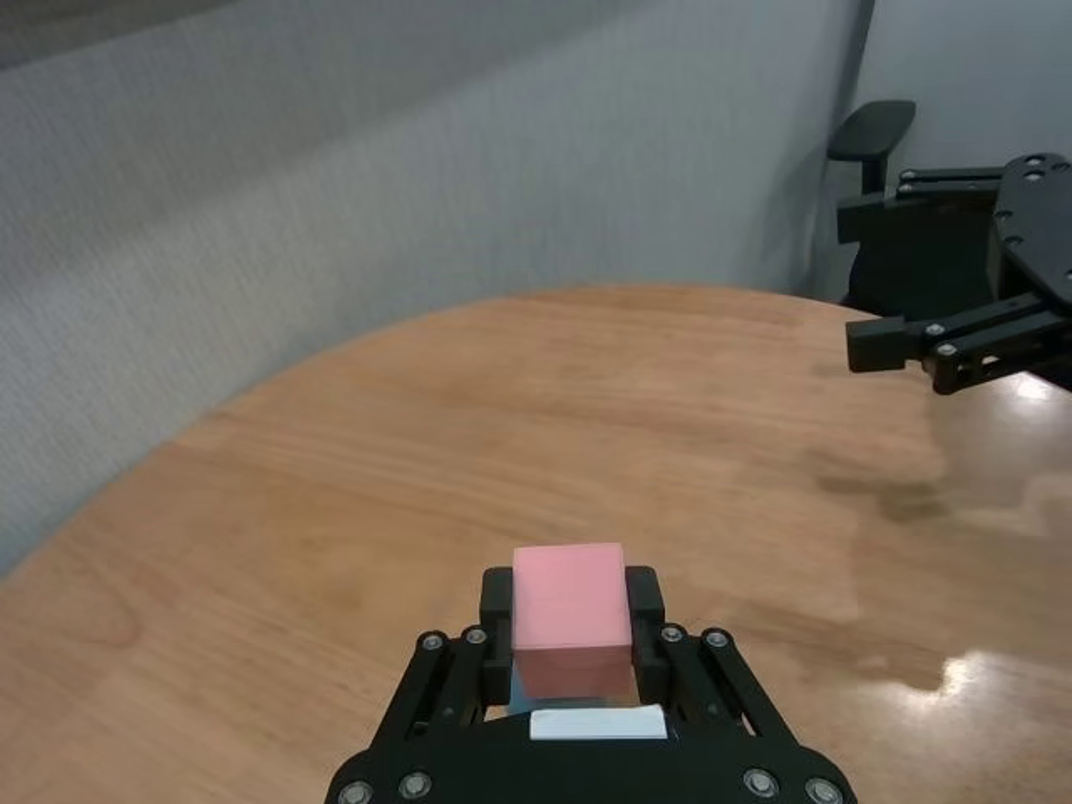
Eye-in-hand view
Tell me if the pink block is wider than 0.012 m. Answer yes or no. Yes.
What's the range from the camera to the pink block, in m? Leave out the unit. 0.167
